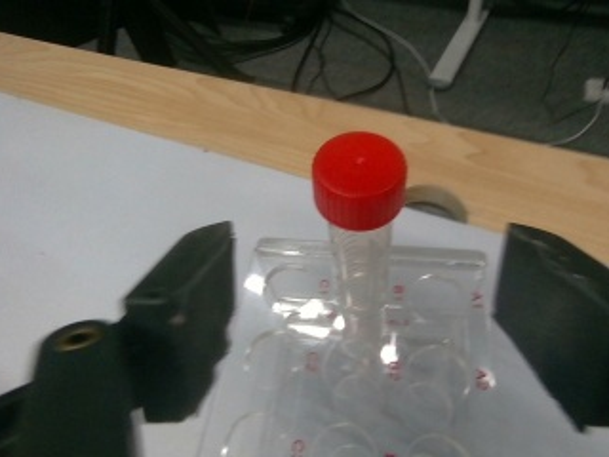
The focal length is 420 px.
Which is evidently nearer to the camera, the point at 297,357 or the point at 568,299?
the point at 568,299

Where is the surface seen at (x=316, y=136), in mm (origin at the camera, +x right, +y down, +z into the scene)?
(10, -69, 312)

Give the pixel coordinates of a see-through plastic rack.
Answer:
[303,372]

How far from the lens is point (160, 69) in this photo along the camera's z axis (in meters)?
0.396

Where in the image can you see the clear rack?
(455,277)

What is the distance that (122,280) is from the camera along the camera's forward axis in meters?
0.236

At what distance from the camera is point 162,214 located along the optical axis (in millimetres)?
261

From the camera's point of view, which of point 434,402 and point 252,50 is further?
point 252,50

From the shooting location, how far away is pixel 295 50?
1474 mm

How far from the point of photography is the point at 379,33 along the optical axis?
4.811 ft

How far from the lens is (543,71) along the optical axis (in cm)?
122.1

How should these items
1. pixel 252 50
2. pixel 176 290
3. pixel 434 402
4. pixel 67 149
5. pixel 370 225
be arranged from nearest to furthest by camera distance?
pixel 176 290
pixel 370 225
pixel 434 402
pixel 67 149
pixel 252 50

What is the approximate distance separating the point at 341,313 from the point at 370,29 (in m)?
1.575

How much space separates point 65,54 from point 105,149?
209mm

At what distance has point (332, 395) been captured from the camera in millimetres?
117

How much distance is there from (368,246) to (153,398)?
5.5 cm

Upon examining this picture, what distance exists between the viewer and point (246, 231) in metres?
0.243

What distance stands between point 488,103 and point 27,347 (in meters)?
1.241

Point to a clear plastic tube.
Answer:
[356,250]

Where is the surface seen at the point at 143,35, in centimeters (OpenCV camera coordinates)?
(-53.1, -64.1, 139.1)
